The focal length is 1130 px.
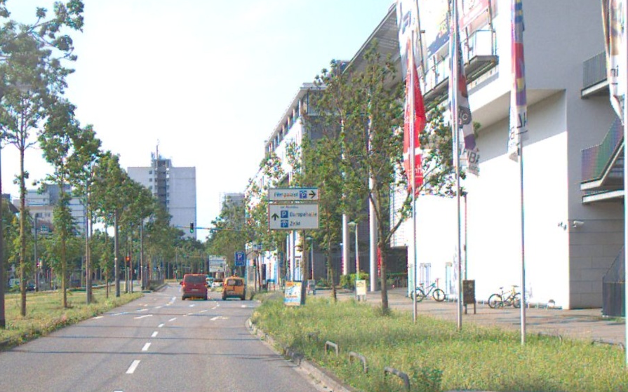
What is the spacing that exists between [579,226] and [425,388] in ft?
110

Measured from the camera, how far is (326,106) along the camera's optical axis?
119 feet

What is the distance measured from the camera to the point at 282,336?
27091 millimetres

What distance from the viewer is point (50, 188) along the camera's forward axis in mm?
48876

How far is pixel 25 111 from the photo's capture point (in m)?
35.5

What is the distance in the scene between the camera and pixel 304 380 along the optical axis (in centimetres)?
1782

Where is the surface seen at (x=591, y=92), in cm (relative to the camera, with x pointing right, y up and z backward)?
(1069, 379, -4528)

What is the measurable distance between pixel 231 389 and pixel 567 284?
31950 mm

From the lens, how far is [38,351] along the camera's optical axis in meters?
24.0

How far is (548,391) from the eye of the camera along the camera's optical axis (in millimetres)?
13306

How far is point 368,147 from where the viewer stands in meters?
37.2

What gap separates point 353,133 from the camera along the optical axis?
37.6m

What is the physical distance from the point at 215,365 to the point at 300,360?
1.57m

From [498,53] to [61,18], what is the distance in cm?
2686

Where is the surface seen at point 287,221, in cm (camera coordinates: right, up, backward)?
(-105, -95, -4425)

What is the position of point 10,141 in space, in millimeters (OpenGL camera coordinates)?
(-9731, 1702, -35950)
